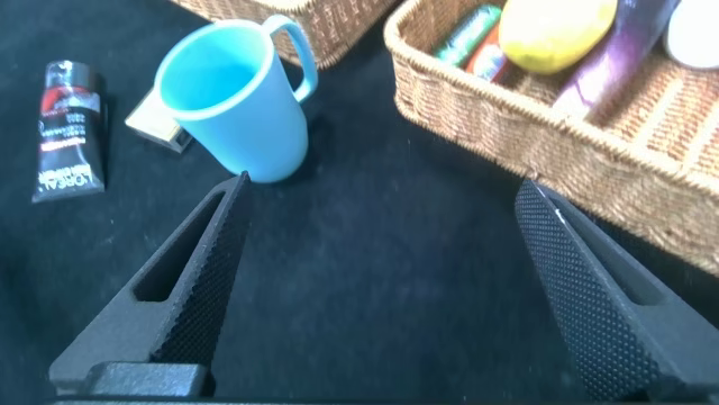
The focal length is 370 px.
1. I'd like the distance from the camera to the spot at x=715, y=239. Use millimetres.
That's 180 mm.
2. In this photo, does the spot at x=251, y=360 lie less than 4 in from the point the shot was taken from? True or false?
False.
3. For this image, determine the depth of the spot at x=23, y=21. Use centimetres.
Close to 49.0 cm.
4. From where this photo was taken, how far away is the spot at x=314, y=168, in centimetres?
Depth: 28.9 cm.
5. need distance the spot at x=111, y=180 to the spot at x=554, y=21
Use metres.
Around 0.372 m.
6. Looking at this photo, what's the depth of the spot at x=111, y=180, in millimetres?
Approximately 328 mm.
